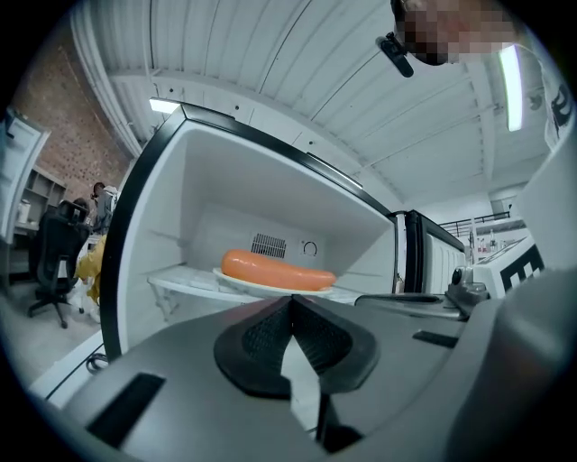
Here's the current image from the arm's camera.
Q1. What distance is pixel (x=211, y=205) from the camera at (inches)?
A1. 10.4 in

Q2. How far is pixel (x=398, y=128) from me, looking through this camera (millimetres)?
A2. 1218 mm

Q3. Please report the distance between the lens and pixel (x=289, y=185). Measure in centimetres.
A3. 18.3 cm

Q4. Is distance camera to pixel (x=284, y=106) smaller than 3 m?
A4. yes

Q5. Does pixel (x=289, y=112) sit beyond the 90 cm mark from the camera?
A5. yes

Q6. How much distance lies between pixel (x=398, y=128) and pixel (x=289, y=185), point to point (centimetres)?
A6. 212.4 cm

